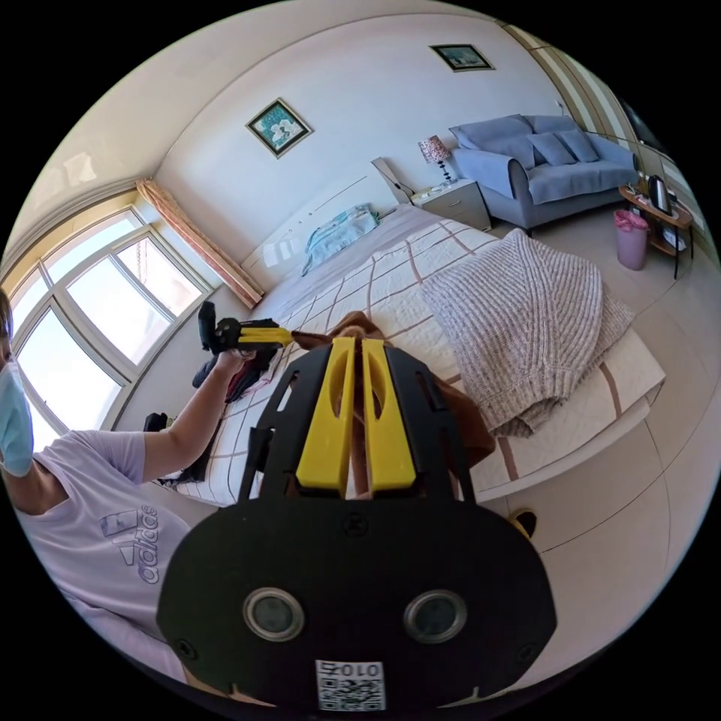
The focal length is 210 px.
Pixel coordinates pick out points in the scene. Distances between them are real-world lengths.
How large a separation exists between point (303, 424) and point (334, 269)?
1392mm

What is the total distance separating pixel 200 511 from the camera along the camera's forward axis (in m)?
1.081

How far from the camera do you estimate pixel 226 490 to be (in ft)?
1.818

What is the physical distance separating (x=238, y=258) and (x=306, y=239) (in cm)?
92.2

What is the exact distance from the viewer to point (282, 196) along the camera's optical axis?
66.50 inches

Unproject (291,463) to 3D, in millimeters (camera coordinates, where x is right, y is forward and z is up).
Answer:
(-23, 63, -31)

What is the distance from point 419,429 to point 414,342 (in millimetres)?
392

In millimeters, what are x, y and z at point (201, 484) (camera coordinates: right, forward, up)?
(-680, 659, -499)

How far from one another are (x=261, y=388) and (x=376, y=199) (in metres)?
2.054

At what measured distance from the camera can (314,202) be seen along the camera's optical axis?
1745 millimetres

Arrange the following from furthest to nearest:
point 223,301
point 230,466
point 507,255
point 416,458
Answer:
point 223,301 → point 230,466 → point 507,255 → point 416,458

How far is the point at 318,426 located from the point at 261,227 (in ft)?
8.733

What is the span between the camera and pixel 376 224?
150.3 cm

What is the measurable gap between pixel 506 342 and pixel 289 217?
2.459m

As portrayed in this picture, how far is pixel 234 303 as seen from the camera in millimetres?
2086

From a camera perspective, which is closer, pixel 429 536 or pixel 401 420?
pixel 429 536

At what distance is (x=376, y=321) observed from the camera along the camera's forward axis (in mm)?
594

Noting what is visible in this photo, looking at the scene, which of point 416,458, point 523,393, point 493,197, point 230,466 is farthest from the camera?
point 493,197

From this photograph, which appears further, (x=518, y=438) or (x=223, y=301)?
(x=223, y=301)

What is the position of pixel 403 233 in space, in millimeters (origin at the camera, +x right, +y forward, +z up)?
(230, 983, 719)

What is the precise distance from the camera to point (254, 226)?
1881 mm

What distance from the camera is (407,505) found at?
0.048m

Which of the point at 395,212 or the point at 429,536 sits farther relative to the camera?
the point at 395,212
